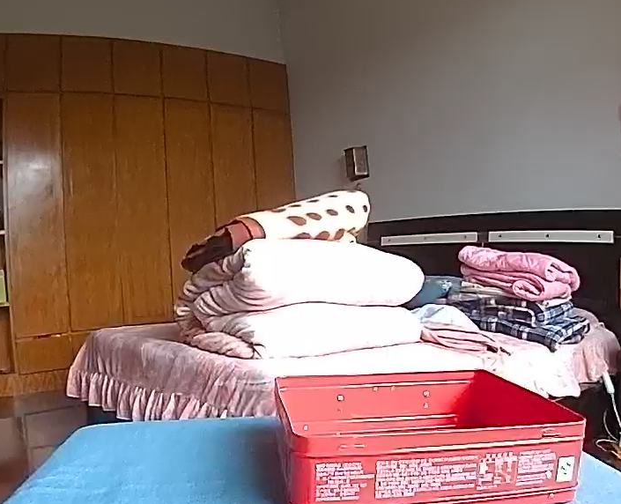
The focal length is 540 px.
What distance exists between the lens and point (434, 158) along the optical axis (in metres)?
3.428

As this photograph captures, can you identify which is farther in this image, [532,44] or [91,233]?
[91,233]

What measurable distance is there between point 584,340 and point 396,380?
71.42 inches

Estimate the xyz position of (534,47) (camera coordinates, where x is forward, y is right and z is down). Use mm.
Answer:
(2829, 1321, -1254)

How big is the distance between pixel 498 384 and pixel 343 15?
403.7 centimetres

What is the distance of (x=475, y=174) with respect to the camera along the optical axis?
125.73 inches

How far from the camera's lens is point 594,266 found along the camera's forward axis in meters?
2.535

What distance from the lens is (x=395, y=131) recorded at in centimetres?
368.8

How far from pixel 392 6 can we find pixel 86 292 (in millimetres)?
2978

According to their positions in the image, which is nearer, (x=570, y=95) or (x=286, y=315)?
(x=286, y=315)

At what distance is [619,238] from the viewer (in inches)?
95.80

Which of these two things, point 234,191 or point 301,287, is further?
point 234,191

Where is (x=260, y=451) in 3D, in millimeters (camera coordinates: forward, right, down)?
(520, -49, 201)

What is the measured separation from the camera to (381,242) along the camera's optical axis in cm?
373.3

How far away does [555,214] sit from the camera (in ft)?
8.967

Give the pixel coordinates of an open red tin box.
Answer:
[427,447]

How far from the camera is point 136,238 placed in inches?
145.05

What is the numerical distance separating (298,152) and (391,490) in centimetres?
427.5
